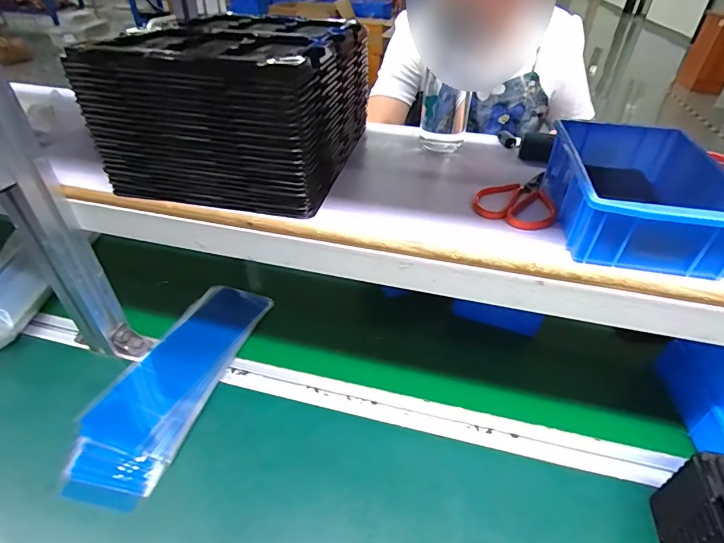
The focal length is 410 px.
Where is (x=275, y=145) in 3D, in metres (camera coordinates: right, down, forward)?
(-0.075, -0.109, 0.360)

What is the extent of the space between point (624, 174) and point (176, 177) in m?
0.47

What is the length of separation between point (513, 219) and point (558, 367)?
37.0 cm

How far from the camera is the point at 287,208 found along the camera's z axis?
0.40 m

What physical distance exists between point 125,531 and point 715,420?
60.8cm

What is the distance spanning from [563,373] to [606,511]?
27.0 cm

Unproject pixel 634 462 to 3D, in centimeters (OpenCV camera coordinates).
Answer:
(29.5, 20.7, 44.5)

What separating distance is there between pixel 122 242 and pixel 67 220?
30.0 centimetres

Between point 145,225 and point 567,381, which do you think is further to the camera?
point 567,381

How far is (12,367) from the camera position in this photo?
0.53 metres

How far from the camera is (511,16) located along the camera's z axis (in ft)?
2.55

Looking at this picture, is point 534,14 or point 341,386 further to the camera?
point 534,14

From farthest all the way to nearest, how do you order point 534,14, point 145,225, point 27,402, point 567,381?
point 534,14 → point 567,381 → point 27,402 → point 145,225

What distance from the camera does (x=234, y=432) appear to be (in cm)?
47.5

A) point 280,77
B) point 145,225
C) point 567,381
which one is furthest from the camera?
point 567,381

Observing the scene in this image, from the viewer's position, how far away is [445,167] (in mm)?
519

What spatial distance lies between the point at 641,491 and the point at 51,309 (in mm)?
793

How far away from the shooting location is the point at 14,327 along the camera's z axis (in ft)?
1.82

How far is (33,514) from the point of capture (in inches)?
15.80

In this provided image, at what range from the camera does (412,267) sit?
39.0 cm

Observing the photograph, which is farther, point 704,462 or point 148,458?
point 148,458

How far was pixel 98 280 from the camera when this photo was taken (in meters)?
0.50

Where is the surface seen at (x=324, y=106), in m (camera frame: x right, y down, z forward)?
(-0.035, -0.154, 0.388)
